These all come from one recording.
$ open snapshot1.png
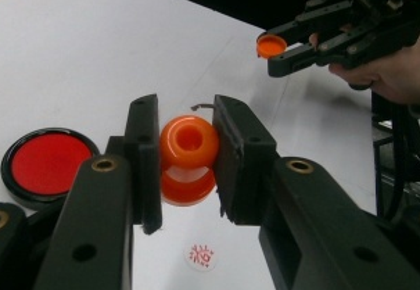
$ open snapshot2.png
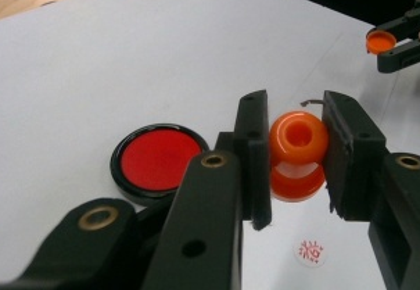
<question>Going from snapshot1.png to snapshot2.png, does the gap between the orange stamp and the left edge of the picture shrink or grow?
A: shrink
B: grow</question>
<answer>B</answer>
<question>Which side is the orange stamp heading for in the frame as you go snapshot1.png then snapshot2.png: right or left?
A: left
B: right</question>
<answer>B</answer>
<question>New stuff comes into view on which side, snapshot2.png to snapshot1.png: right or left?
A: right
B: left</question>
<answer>A</answer>
